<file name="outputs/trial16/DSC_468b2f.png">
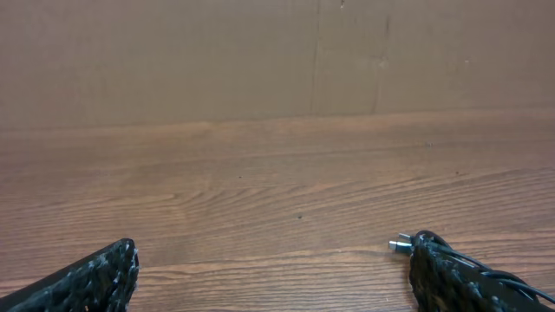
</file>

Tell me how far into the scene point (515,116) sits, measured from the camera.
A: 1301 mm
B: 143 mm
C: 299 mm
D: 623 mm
D
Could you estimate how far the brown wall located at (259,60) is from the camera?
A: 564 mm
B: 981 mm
A
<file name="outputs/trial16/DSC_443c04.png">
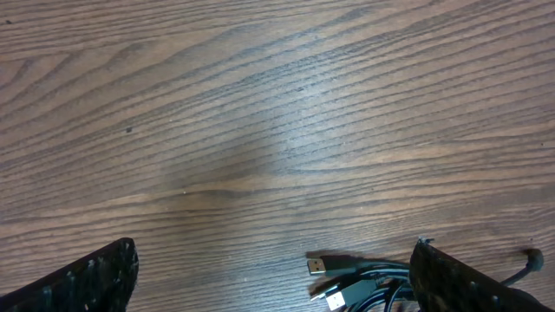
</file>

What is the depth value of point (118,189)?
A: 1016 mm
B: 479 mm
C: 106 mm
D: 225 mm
D
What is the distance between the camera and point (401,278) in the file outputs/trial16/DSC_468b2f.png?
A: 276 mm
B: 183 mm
A
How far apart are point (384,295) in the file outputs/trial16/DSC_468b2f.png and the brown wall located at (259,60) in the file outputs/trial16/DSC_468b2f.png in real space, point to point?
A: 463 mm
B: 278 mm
A
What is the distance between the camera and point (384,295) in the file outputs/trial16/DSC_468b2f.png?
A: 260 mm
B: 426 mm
A
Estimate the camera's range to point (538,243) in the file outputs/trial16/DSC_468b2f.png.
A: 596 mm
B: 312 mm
B
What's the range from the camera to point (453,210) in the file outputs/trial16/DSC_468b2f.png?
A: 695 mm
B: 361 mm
B
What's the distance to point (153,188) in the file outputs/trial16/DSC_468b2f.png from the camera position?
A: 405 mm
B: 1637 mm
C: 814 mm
A
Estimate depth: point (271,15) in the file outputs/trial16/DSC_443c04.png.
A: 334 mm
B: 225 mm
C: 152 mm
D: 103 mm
B
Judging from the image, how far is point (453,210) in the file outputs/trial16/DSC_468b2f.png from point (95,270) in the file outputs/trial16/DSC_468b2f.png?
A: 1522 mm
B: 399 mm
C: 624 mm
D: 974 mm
B
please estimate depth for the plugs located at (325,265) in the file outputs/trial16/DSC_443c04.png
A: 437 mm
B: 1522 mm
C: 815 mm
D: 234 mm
D
